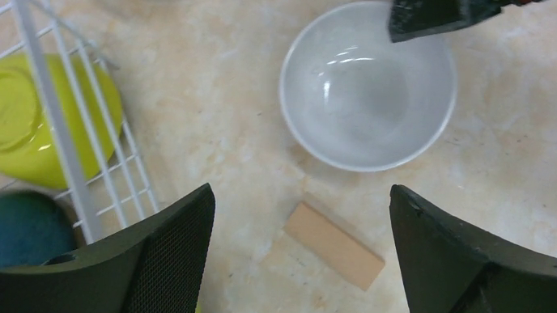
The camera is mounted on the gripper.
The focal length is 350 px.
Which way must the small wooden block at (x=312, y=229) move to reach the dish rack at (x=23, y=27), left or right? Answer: Left
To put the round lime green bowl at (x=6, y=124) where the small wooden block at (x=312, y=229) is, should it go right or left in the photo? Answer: Right
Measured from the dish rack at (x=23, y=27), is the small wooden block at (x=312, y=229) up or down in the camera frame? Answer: Down
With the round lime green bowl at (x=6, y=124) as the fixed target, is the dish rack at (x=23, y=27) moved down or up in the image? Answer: Down
